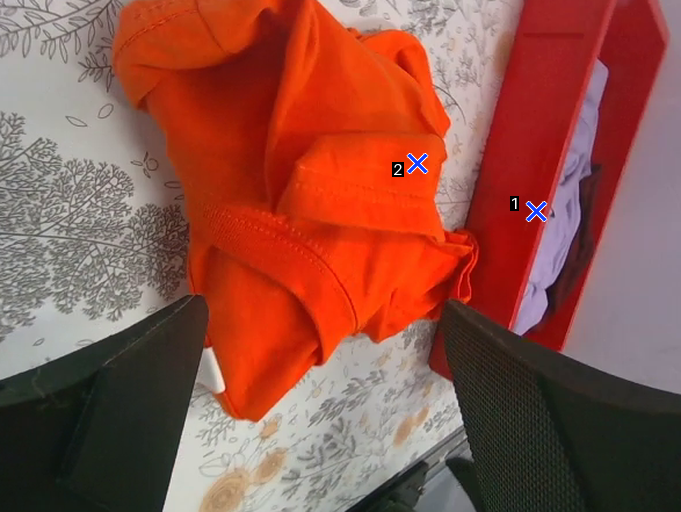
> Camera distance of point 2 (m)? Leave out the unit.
0.211
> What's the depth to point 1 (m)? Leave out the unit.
0.407
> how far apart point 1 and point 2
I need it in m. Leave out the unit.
0.240
